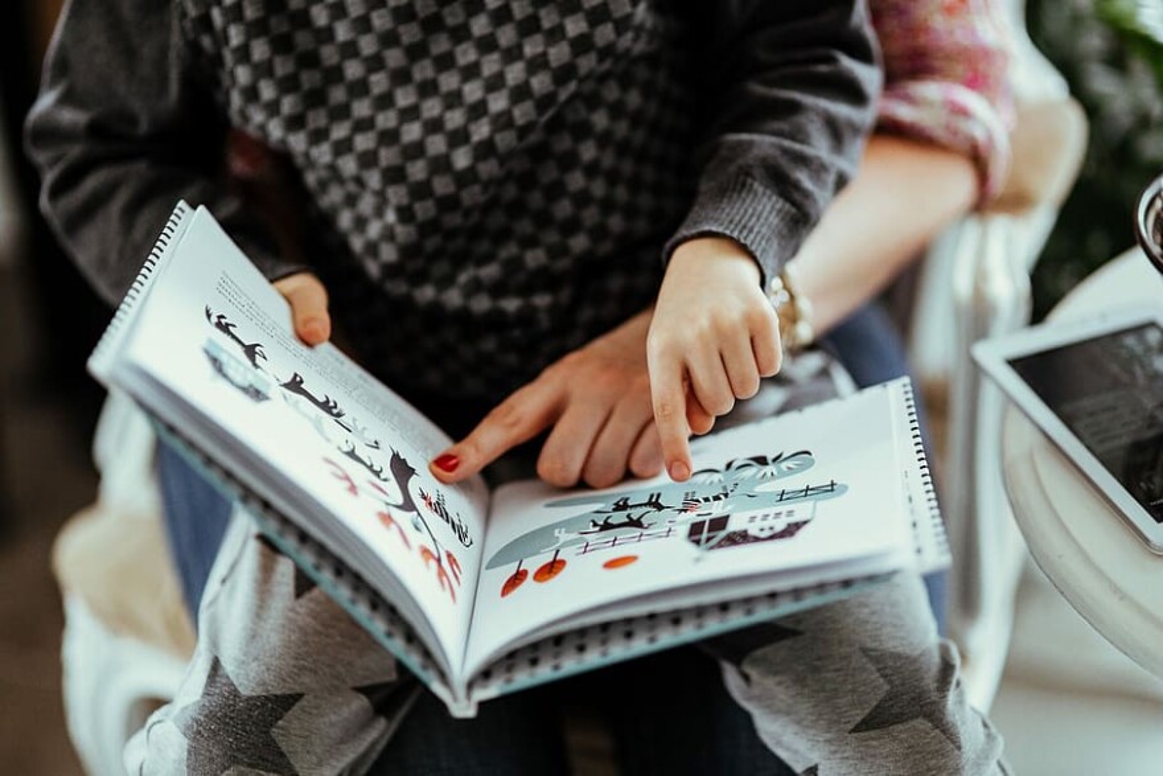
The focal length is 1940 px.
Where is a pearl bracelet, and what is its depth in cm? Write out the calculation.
Position in the image: (792, 310)
Edge pixels: (784, 265), (798, 350)
Span in the image = sqrt((798 - 784)^2 + (350 - 265)^2) = 86 px
Physical span ≈ 4.9 cm
Distance from the camera = focal length * physical span / span in the image = 1940 * 4.9 / 86 = 110.5 cm
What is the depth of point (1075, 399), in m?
1.00
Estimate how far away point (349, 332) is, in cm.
114.4
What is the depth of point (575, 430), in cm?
99.3
